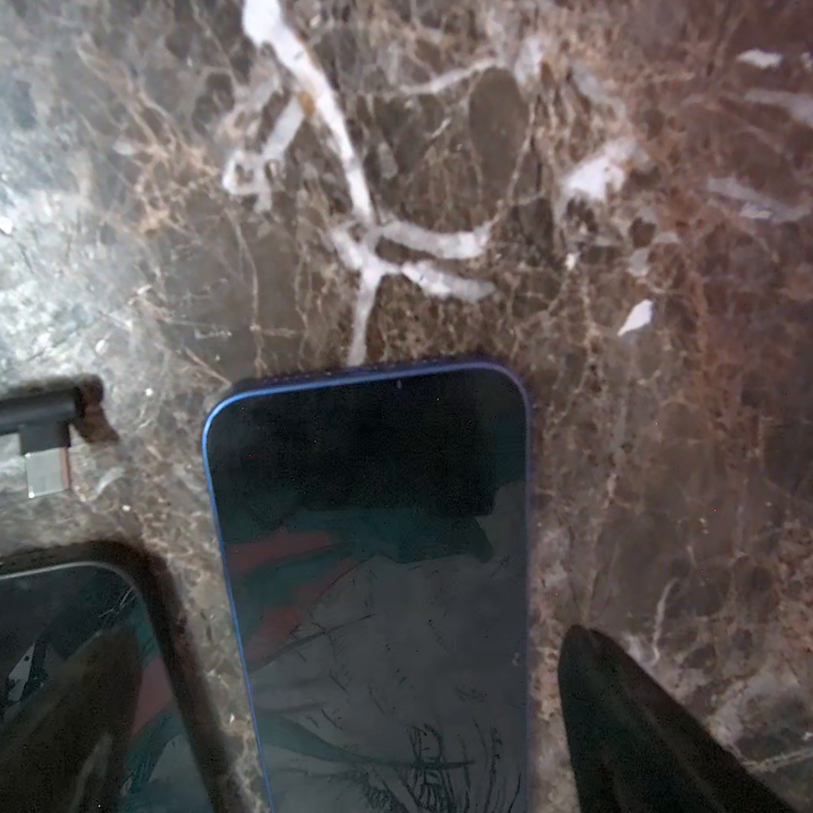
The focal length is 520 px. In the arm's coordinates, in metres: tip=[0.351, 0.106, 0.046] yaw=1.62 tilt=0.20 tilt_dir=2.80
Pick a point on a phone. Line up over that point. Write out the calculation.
Phone: pixel (367, 471)
Going straight down, the gripper lands at: (336, 556)
Gap right in the picture ~ 0.006 m
Gap up in the picture ~ 0.022 m
Picture right, in the arm's axes = (cos(yaw), sin(yaw)) = (cos(1.62), sin(1.62)) = (-0.049, 0.999)
Picture up, in the arm's axes = (-sin(yaw), cos(yaw)) = (-0.999, -0.049)
Move = gap right * picture right + gap up * picture up = 0.006 * (-0.049, 0.999) + 0.022 * (-0.999, -0.049) = (-0.022, 0.005) m
Goal = tip + move = (0.351, 0.106) + (-0.022, 0.005) = (0.329, 0.111) m
Distance to move = sqrt((-0.022)**2 + 0.005**2) = 0.023 m
Lined up before moving (within 0.02 m)? 0.023 >= 0.02, so no
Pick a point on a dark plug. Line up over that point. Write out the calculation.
Dark plug: pixel (38, 417)
Going straight down, the gripper lands at: (336, 556)
Gap right in the picture ~ -0.062 m
Gap up in the picture ~ 0.035 m
Picture right, in the arm's axes = (cos(yaw), sin(yaw)) = (cos(1.62), sin(1.62)) = (-0.049, 0.999)
Picture up, in the arm's axes = (-sin(yaw), cos(yaw)) = (-0.999, -0.049)
Move = gap right * picture right + gap up * picture up = -0.062 * (-0.049, 0.999) + 0.035 * (-0.999, -0.049) = (-0.032, -0.064) m
Goal = tip + move = (0.351, 0.106) + (-0.032, -0.064) = (0.319, 0.042) m
Distance to move = sqrt((-0.032)**2 + (-0.064)**2) = 0.072 m
Lined up before moving (within 0.02 m)? 0.072 >= 0.02, so no
